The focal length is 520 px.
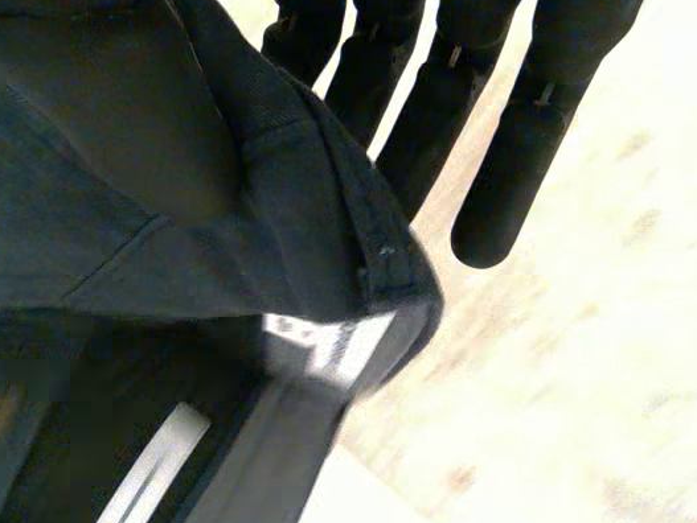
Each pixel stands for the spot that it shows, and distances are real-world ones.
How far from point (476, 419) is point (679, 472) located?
0.616 ft

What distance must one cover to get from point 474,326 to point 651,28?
357 mm

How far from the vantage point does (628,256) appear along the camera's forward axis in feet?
1.757

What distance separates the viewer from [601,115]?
0.551 m

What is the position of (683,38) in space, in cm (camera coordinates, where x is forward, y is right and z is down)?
(53.3, 33.6, -22.4)

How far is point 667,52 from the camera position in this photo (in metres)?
0.536

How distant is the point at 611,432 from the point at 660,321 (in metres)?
0.119

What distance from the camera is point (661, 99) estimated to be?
0.535 m

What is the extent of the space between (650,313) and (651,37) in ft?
0.924

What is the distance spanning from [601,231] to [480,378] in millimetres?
196

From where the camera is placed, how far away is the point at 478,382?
0.566 meters

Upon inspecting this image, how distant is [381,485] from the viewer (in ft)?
1.908

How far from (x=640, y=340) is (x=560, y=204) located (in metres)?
0.155

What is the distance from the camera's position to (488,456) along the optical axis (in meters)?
0.558

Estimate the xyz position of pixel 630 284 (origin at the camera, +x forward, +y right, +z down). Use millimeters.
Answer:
(533, 280, 23)

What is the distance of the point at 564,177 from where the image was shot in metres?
0.557

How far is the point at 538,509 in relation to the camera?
1.778ft

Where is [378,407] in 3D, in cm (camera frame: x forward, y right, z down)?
(59.1, 3.3, 16.4)
